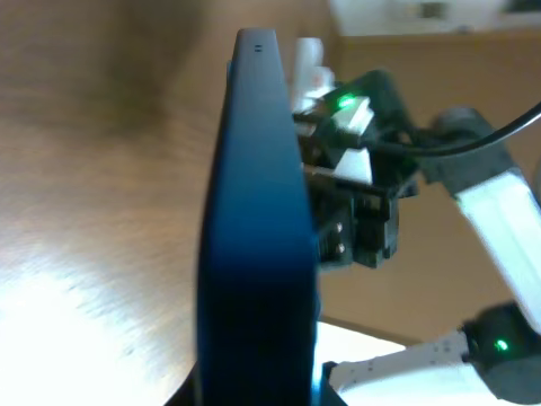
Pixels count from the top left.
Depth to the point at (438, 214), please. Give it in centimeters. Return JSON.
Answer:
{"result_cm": 95.9}
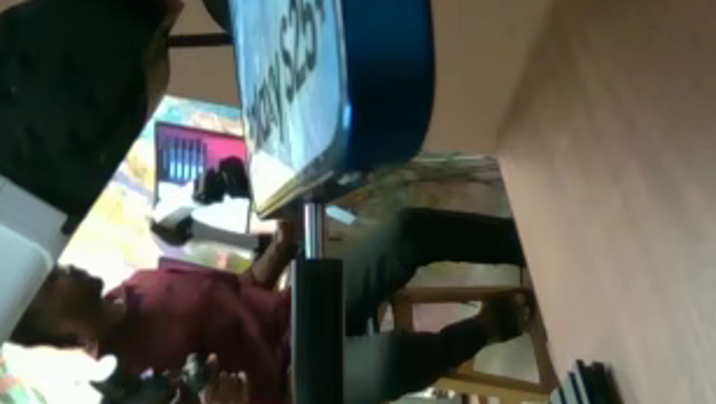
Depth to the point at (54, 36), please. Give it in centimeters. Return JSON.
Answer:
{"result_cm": 24.7}
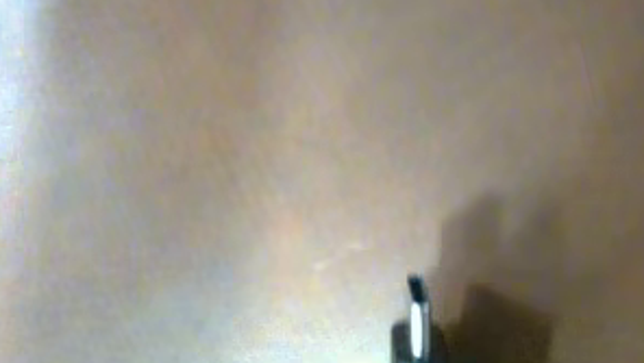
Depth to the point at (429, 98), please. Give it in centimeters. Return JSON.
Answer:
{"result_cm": 7.9}
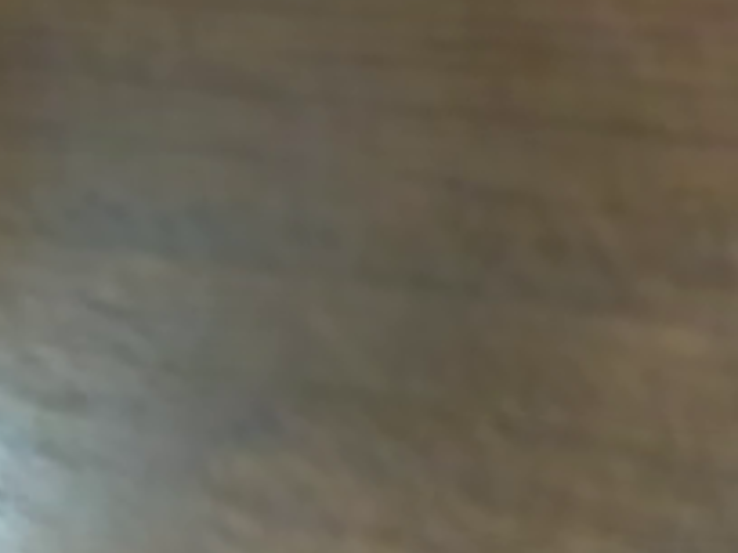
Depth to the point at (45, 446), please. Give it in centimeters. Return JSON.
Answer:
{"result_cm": 13.0}
